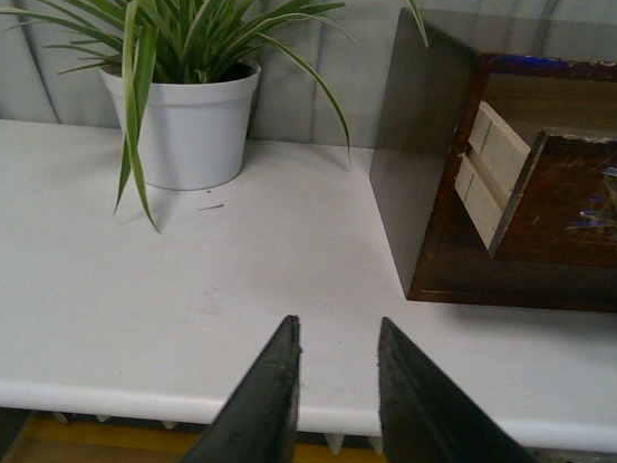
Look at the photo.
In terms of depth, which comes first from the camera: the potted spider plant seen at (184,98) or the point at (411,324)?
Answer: The nearer one is the point at (411,324).
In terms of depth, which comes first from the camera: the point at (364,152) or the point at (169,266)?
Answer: The nearer one is the point at (169,266).
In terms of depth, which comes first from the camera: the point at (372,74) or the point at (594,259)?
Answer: The nearer one is the point at (594,259).
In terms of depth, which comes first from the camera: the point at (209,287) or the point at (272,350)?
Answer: The nearer one is the point at (272,350).
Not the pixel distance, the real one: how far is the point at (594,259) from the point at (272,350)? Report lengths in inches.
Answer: It comes to 9.8in.
